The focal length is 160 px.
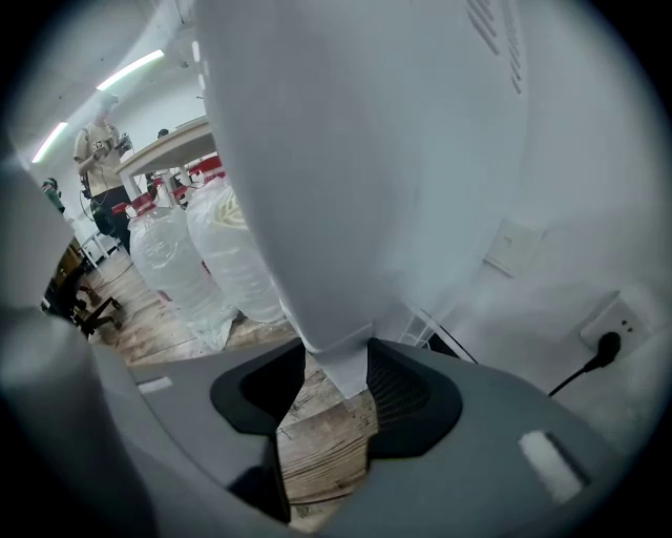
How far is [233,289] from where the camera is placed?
0.399 m

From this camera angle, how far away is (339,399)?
31.0 cm

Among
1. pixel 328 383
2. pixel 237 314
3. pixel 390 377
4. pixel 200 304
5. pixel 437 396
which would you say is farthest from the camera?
pixel 237 314

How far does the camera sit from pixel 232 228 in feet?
1.001

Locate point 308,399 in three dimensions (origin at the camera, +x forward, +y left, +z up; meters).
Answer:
(0.320, 0.068, -0.337)

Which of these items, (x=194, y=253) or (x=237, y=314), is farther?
(x=237, y=314)

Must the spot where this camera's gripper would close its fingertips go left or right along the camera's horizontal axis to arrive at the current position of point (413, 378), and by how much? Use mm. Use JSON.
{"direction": "right", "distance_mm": 39}

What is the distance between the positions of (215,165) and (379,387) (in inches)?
18.68

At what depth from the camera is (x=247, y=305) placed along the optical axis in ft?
1.460

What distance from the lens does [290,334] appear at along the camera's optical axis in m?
0.464

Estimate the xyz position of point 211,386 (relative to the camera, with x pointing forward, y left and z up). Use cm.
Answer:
(3.8, 4.2, -4.1)

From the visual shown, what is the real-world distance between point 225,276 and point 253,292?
90 millimetres

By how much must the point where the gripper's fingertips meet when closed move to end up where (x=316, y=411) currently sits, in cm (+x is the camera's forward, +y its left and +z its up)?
(19.0, 3.8, -29.8)

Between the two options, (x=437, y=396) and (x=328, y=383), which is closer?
(x=437, y=396)

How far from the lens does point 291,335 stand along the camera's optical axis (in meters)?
0.460

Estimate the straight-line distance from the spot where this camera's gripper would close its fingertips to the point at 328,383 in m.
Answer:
0.343

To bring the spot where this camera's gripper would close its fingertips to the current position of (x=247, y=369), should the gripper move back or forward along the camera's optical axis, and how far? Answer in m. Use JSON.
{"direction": "back", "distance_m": 0.055}

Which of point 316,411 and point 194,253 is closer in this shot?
point 316,411

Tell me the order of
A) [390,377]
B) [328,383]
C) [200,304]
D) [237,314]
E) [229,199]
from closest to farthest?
1. [390,377]
2. [229,199]
3. [328,383]
4. [200,304]
5. [237,314]

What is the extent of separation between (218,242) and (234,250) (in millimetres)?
41

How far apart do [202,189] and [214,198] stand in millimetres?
45

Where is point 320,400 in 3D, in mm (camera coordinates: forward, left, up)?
(315, 36, -332)

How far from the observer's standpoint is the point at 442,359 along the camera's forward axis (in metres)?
0.057

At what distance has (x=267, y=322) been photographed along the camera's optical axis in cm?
49.8

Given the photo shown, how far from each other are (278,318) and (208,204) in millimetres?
394

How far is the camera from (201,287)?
1.329ft
